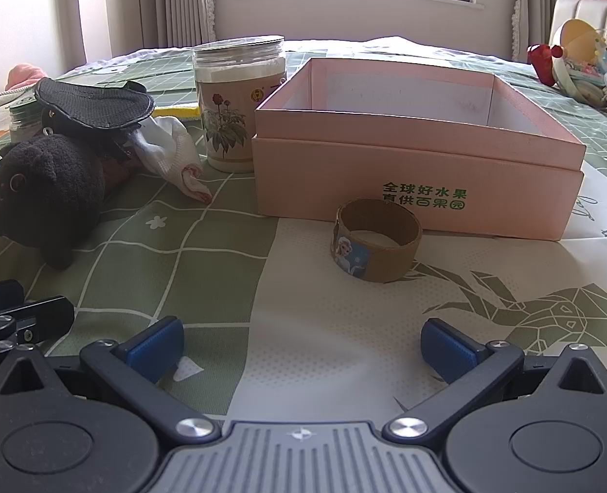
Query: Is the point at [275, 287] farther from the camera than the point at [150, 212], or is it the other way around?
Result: the point at [150, 212]
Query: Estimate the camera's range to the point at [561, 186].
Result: 17.4 centimeters
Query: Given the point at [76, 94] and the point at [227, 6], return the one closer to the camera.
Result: the point at [76, 94]
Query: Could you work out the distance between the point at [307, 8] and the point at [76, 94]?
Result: 199.6 centimeters
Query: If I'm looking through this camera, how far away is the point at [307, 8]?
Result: 176.6 centimeters
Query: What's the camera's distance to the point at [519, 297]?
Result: 15.9 centimeters
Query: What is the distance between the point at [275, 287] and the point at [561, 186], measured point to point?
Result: 17.5 centimeters
